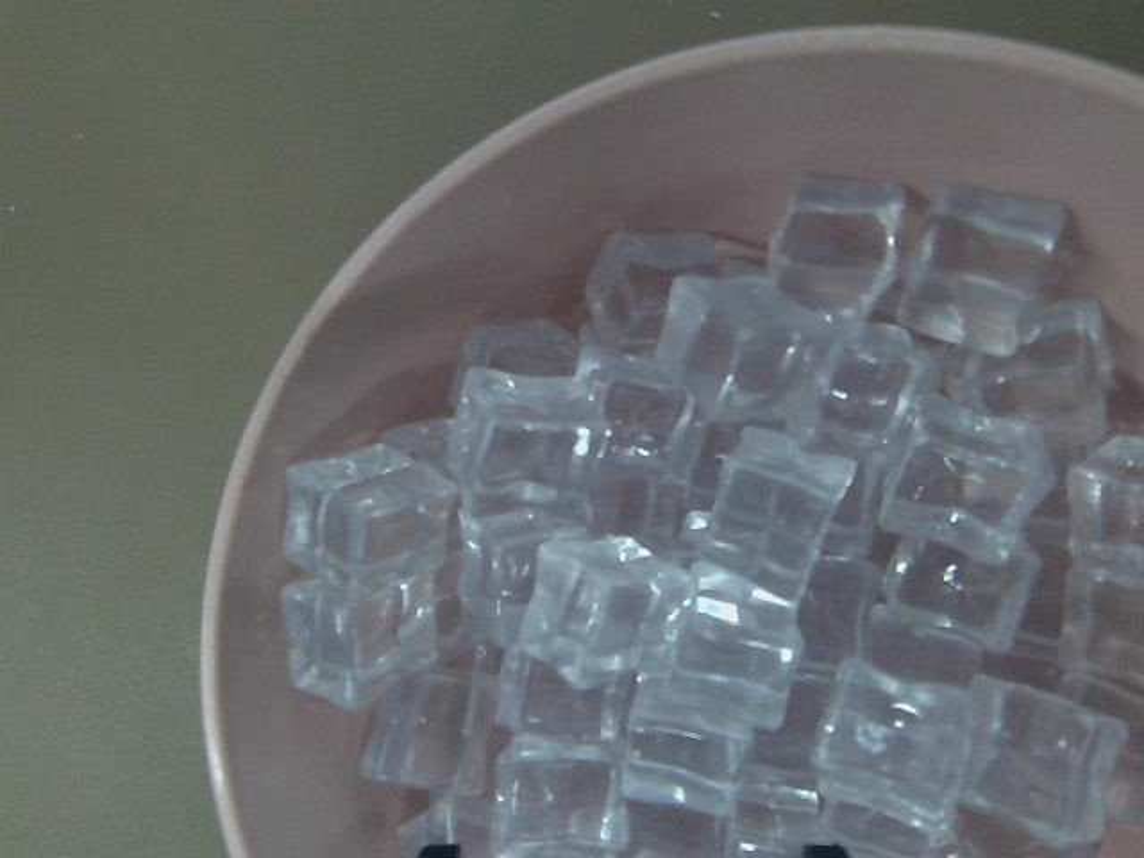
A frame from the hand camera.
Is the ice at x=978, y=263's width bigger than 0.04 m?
no
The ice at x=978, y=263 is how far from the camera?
approximately 6.0 in
